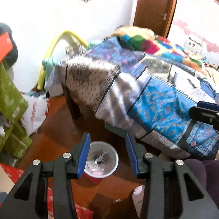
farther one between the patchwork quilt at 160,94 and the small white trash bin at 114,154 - the small white trash bin
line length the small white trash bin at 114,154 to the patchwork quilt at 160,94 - 34.0 centimeters
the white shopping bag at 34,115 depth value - 62.4 centimeters
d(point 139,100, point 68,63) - 32.0 centimeters
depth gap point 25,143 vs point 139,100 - 17.3 centimeters
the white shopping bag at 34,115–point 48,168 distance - 74.2 centimeters
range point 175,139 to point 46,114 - 88.2 centimeters
